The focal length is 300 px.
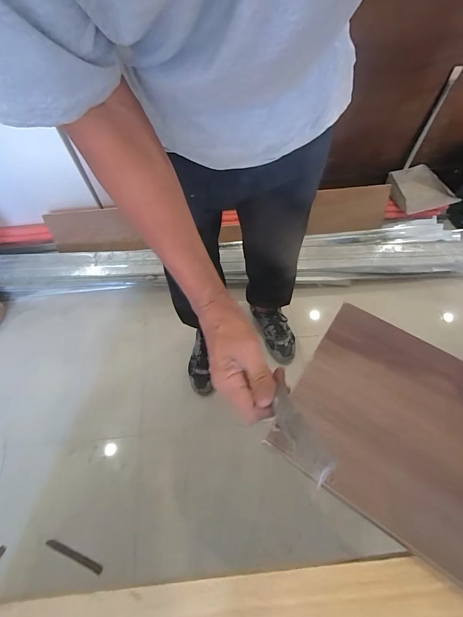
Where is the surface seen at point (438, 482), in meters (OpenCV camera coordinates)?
(0.169, 0.141, 0.248)

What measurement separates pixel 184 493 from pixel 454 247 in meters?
1.408

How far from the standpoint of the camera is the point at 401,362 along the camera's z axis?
0.303 metres

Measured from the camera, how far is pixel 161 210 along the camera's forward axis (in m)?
0.327

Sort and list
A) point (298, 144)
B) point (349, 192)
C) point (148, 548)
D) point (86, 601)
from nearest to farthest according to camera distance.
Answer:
point (86, 601)
point (298, 144)
point (148, 548)
point (349, 192)

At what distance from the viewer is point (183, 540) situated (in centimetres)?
88.2

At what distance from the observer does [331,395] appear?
28.1 cm

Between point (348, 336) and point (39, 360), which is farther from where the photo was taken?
point (39, 360)

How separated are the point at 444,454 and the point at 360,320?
13.6 cm

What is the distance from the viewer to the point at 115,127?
1.004 ft

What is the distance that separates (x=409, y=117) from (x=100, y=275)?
4.403 ft

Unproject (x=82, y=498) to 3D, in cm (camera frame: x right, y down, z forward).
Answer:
(-47.4, 60.4, 96.7)

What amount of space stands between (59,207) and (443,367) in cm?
139.7

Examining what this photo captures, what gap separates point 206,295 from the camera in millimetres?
336

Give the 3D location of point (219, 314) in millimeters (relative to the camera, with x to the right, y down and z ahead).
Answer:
(-13, 7, 329)

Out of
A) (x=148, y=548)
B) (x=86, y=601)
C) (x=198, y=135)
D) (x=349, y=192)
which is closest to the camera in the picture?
(x=86, y=601)

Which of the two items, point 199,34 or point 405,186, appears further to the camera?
point 405,186

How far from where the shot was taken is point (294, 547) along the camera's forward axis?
91.0cm

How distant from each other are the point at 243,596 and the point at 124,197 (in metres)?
0.364

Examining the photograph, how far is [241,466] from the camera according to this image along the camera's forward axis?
1.011m

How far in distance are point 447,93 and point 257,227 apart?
0.999 meters

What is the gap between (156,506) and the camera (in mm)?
927

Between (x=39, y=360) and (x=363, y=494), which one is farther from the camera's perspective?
(x=39, y=360)
